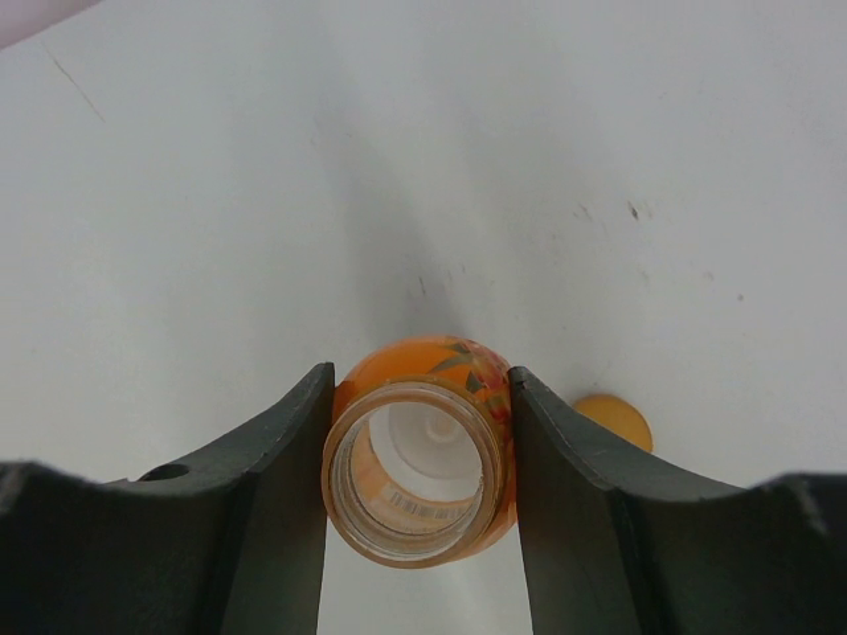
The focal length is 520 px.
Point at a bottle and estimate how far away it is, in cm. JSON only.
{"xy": [418, 450], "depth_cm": 14.3}
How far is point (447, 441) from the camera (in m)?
0.141
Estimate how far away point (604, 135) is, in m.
0.250
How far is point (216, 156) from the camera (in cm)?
27.8
